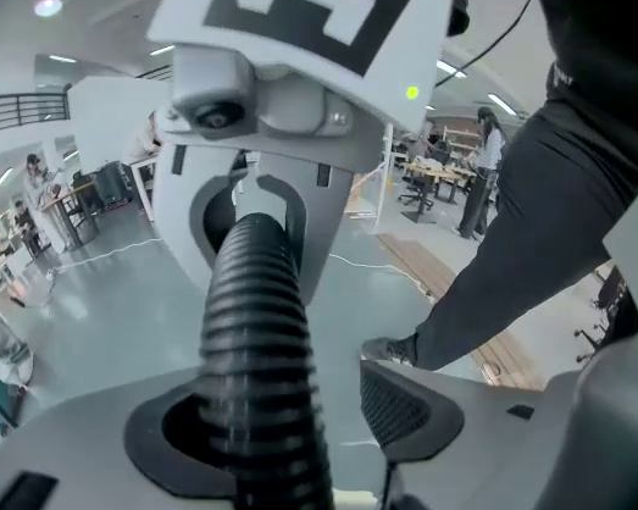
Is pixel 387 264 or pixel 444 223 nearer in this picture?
pixel 387 264

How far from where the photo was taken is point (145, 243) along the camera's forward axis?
132.4 centimetres

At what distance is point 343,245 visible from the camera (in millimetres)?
1276

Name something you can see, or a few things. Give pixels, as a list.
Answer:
- hose (258, 367)

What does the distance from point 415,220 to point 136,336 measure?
3031 mm

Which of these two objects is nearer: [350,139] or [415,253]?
[350,139]

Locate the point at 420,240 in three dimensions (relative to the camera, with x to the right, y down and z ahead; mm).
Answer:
(1145, -172, 1978)

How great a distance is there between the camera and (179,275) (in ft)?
3.152

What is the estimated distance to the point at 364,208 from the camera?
7.468ft

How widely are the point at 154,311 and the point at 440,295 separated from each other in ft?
5.486

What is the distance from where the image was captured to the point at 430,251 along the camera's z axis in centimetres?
166.3

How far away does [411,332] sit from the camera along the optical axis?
710 millimetres

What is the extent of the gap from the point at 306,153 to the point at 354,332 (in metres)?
0.726

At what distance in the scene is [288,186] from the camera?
113mm

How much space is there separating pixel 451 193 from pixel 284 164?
185.04 inches

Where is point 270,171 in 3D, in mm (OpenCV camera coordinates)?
(-29, -52, 107)

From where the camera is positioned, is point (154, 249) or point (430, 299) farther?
point (154, 249)

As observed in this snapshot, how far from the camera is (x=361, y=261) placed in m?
1.121
